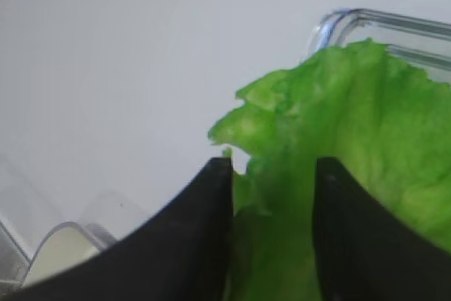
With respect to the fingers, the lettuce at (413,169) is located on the right.
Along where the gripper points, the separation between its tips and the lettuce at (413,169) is 0.022 m.
